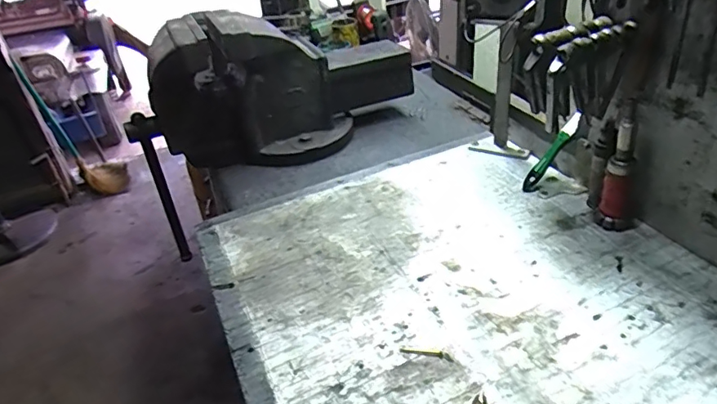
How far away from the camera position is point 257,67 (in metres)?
0.913

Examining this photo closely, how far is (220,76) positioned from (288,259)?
15.82 inches

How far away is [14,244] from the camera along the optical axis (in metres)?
2.432

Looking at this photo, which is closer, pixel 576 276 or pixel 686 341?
pixel 686 341

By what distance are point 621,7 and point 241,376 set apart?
62.6cm

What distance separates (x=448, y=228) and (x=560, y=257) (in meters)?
0.160

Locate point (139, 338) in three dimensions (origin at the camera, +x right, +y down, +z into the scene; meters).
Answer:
(-0.812, 0.506, 1.906)

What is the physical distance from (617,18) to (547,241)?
0.977 feet

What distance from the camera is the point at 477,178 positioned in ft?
2.831

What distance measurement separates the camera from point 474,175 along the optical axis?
872 mm

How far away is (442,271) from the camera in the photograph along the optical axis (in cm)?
68.7

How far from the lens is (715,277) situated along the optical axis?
629 millimetres

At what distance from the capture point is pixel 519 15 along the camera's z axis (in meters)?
0.708

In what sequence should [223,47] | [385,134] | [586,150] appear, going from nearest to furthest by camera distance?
[586,150]
[223,47]
[385,134]

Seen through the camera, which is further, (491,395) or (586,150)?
(586,150)

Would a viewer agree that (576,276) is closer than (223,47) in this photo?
Yes

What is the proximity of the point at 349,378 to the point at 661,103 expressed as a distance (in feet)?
1.629

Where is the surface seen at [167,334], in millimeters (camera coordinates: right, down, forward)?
(-703, 484, 1889)

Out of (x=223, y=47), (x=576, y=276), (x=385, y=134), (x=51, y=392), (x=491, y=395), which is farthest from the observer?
(x=51, y=392)

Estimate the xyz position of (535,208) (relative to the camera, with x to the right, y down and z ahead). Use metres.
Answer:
(0.269, 0.009, 0.783)

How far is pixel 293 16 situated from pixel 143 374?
130.9cm

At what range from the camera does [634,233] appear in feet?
2.317

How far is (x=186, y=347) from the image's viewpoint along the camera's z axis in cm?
184.0
